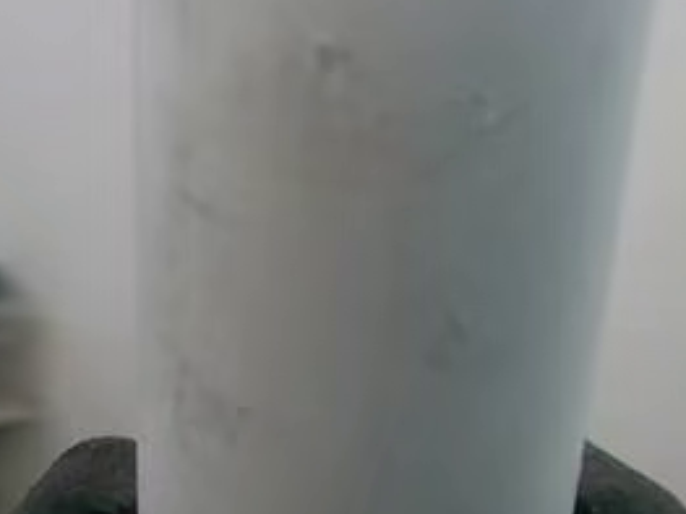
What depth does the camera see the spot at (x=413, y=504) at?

about 6.0 cm

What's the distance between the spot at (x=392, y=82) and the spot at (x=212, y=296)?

about 1.5 cm

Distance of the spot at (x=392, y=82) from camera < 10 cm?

yes

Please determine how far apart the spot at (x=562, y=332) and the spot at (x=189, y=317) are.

about 2.1 cm

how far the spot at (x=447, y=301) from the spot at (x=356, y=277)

about 0.5 cm

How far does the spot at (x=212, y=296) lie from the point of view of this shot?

about 6.0 cm

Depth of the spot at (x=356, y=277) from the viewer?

about 5.7 cm

